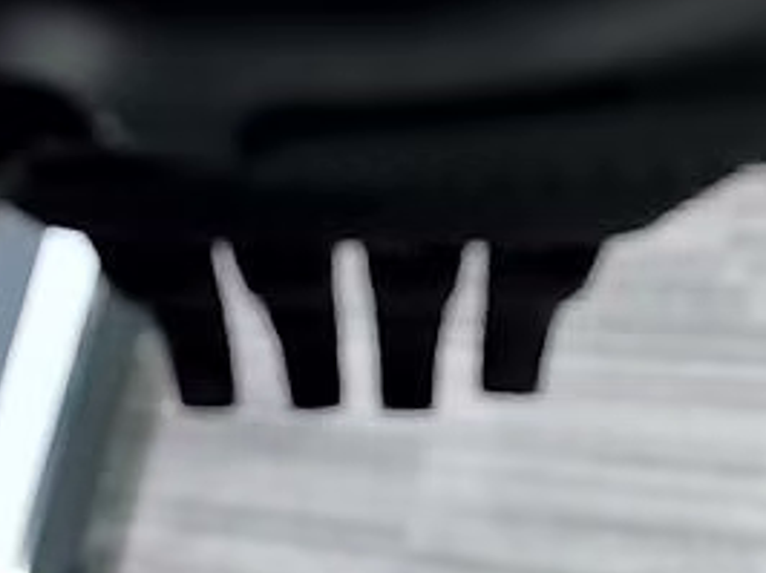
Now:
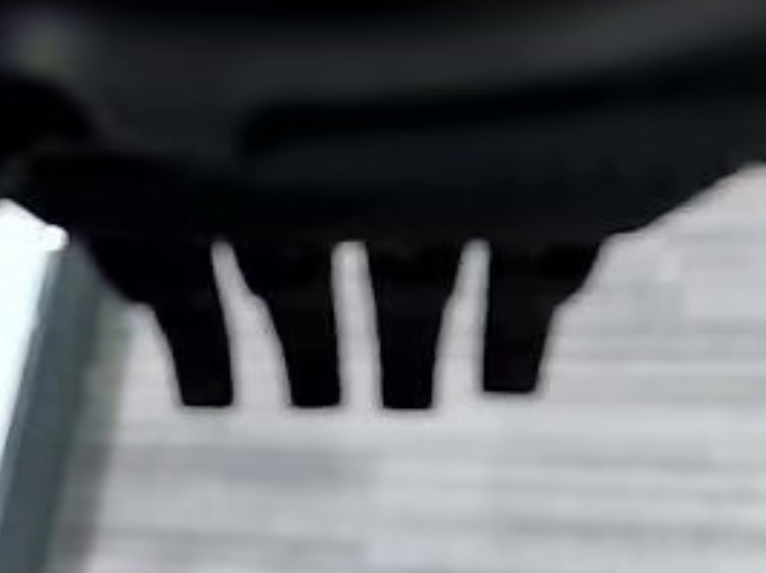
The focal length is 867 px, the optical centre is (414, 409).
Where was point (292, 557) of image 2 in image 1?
[335, 537]
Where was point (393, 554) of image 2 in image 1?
[436, 541]
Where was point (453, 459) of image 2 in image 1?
[502, 450]
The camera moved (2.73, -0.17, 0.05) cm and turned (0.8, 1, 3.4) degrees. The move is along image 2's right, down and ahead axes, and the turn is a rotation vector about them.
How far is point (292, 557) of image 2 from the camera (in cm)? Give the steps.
Match in image 1: (335, 537)
Lens distortion: small
With the camera's turn undone = (335, 537) rotated by (-0.8, -1, -3.4) degrees = (328, 555)
Shift in x = 328 - 292 = 36 px
Pixels from centre = 328 - 414 = -86 px
Depth = (focal length * move right - pixels from centre * move ahead) / shift = (867 * 2.73 - (-86) * 0.05) / 36 = (2366.91 - (-4.3)) / 36 = 2371.21 / 36 = 65.9 cm
